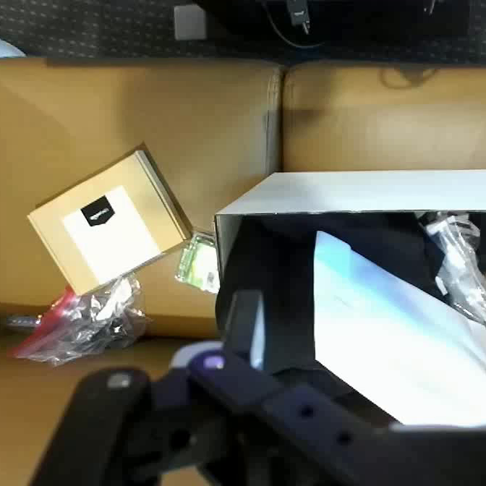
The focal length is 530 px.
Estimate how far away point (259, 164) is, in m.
0.89
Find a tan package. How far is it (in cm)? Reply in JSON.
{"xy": [113, 221], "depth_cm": 89.3}
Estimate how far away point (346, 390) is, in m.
0.74
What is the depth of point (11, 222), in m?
0.97
